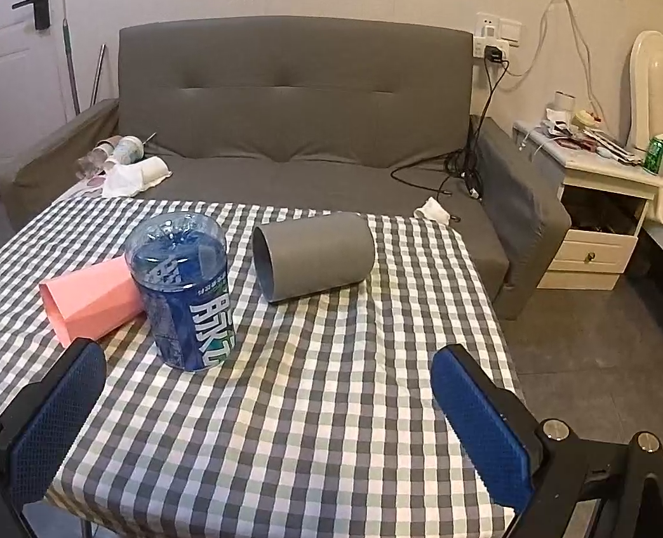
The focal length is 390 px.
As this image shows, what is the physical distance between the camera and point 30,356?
0.856ft

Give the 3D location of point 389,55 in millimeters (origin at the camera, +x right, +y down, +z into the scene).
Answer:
(192, -622, 1031)

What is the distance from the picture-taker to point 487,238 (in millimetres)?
886

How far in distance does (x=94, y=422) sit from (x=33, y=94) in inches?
65.07

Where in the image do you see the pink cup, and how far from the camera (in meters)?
[93,301], 0.264 meters

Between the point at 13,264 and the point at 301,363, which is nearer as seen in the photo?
the point at 301,363

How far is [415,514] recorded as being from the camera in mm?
208

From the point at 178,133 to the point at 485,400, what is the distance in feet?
4.14

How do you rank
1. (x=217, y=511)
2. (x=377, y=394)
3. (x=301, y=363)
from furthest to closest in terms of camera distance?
1. (x=301, y=363)
2. (x=377, y=394)
3. (x=217, y=511)

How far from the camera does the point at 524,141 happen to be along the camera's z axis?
1.16 metres

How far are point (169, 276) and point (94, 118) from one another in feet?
3.69

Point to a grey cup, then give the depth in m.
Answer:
[312,264], 0.335 m

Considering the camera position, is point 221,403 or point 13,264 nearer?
point 221,403

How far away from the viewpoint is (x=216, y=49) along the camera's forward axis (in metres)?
1.03

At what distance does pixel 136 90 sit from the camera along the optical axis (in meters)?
1.08

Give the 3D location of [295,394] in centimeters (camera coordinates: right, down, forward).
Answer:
(-2.4, 9.4, 28.0)

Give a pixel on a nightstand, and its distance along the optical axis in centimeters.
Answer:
(595, 198), 114.2 centimeters

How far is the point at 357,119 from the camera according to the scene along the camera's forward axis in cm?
111.4

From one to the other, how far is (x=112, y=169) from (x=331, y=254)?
3.035 ft

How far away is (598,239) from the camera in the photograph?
109.6 centimetres

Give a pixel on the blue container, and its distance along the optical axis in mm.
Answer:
(184, 288), 236 mm
